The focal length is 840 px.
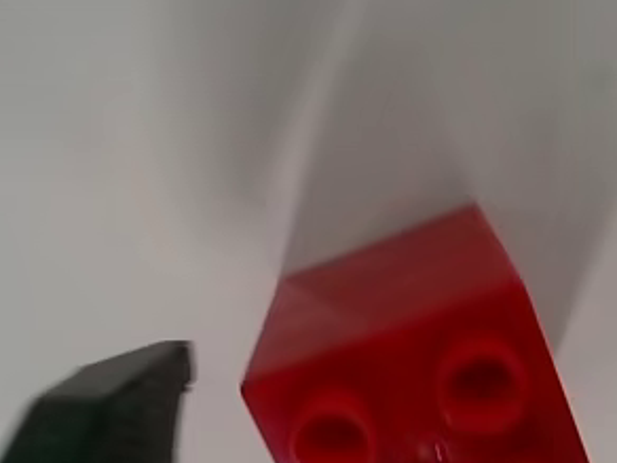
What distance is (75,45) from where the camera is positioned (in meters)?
0.112

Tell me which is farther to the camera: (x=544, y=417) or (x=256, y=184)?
(x=256, y=184)

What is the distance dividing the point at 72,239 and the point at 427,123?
5.2 cm

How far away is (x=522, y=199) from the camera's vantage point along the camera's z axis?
0.383ft

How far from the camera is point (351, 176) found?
0.116 m

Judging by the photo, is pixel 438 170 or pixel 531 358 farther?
pixel 438 170

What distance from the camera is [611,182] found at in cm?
11.6

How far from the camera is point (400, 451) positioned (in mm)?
90

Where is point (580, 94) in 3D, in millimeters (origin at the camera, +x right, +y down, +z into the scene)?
(37, -19, 112)

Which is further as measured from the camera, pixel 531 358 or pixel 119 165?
pixel 119 165

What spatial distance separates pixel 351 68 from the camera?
0.112 metres

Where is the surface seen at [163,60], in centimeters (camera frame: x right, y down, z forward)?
(-1.9, -2.2, 11.2)

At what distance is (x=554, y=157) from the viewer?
0.115 metres

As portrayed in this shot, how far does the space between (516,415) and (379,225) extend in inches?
1.53

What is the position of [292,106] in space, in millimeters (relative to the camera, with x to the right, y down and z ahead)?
(-2, -17, 114)

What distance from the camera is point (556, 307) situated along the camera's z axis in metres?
0.119

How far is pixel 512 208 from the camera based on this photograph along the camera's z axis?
0.384 feet

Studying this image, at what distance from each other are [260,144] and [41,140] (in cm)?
2.9

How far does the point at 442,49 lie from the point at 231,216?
0.037m

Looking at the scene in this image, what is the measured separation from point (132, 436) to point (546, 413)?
0.044 m

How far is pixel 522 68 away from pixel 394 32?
18 mm
